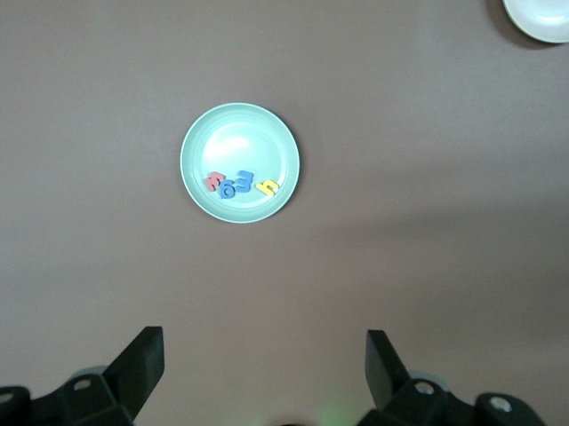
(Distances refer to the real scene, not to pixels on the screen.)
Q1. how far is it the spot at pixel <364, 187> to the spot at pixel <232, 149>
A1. About 239 mm.

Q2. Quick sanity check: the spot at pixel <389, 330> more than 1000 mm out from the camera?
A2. No.

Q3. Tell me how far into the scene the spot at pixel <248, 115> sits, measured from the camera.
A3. About 570 mm.

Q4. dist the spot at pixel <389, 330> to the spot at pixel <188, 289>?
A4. About 390 mm.

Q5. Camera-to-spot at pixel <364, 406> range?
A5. About 692 mm.

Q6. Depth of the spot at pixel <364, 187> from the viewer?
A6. About 606 mm.

